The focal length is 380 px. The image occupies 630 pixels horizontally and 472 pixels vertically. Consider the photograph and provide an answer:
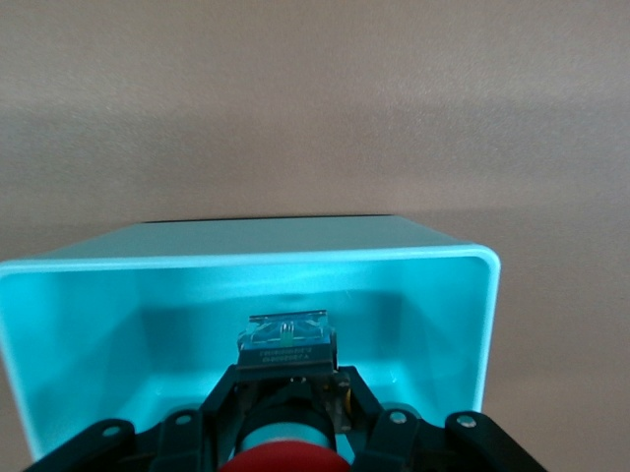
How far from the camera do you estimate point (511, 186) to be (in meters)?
0.177

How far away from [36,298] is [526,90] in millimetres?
201

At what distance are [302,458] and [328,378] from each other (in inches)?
1.42

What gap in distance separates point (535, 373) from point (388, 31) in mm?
190

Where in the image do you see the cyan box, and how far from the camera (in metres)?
(424, 305), 0.161 metres

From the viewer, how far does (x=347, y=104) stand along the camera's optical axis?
0.531 ft

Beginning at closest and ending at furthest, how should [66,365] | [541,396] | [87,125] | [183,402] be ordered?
1. [66,365]
2. [87,125]
3. [183,402]
4. [541,396]

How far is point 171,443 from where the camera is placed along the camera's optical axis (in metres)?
0.100

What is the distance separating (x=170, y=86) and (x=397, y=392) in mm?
178

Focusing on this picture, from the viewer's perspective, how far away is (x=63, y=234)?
0.554ft

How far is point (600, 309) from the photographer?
199 millimetres

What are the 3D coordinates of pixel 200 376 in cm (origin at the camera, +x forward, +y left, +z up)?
(19.3, 6.0, -6.9)

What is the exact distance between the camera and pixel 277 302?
0.605 feet

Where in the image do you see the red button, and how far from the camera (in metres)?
(281,458), 0.090 metres

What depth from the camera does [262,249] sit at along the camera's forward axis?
11.2 cm

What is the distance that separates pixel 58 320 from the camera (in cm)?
12.4

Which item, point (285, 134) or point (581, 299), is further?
point (581, 299)

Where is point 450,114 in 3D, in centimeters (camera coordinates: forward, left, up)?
(16.6, -5.8, 5.5)

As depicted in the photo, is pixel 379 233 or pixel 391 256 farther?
pixel 379 233
